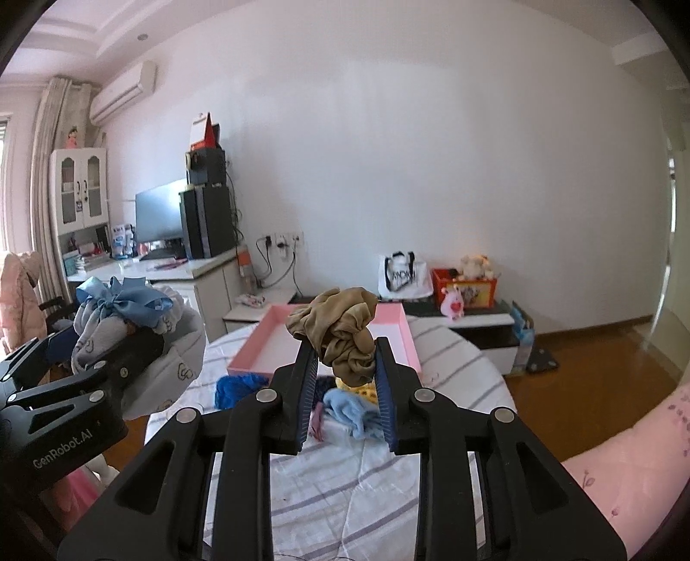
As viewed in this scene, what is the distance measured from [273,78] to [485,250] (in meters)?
1.704

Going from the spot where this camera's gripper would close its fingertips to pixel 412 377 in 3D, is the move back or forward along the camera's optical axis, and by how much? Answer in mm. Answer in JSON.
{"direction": "back", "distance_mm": 38}

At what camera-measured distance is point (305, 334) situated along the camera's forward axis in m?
0.112

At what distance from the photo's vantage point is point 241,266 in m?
1.503

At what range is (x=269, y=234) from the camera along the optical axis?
1570 millimetres

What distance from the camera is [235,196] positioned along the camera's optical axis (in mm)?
1524

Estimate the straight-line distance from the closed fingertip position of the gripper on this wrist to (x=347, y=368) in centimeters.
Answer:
1.8

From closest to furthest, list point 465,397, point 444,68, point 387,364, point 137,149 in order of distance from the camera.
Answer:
1. point 387,364
2. point 465,397
3. point 444,68
4. point 137,149

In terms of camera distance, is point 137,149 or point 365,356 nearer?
point 365,356

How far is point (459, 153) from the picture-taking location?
1.303 metres

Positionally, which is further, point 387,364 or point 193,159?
point 193,159

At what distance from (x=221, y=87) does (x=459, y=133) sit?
156.5cm

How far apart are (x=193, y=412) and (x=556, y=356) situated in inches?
83.69

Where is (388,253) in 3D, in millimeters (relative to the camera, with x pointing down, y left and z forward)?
(-148, -269, 1525)

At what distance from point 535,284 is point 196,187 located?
2.153 meters

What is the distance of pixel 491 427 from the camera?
6.0 cm

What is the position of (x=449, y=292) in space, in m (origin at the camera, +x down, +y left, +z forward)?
(0.071, -0.545, 1.273)

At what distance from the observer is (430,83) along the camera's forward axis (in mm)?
1194

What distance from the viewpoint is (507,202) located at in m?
1.341

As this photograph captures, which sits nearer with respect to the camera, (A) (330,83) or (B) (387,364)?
(B) (387,364)

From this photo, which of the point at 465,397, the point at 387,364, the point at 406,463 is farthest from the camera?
the point at 465,397

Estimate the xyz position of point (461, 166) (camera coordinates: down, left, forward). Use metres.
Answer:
(-0.644, -0.685, 1.324)

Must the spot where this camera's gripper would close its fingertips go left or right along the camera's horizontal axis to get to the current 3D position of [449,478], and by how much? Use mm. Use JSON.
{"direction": "right", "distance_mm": 24}

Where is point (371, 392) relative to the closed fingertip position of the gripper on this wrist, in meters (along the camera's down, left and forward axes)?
(0.103, -0.035, 0.177)

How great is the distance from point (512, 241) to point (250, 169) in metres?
1.684

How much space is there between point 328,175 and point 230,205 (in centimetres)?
64.6

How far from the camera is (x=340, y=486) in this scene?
221mm
